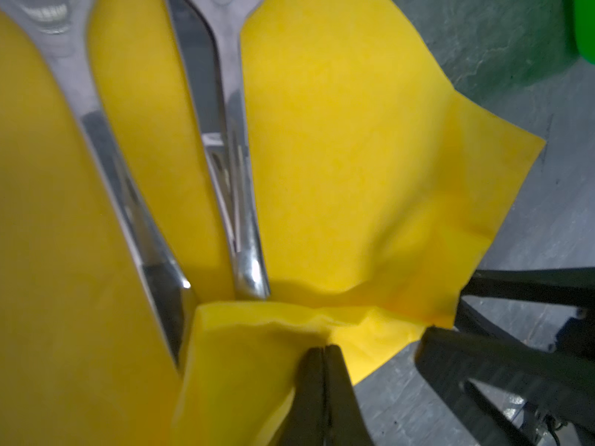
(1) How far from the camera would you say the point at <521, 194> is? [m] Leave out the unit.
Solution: 0.149
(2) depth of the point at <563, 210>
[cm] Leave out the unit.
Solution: 18.5
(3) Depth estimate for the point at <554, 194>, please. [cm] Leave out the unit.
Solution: 17.1
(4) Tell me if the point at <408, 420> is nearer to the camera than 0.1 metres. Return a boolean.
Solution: False
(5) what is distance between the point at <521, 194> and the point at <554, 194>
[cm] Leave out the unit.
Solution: 5.4
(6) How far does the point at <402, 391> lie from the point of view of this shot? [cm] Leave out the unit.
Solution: 13.5
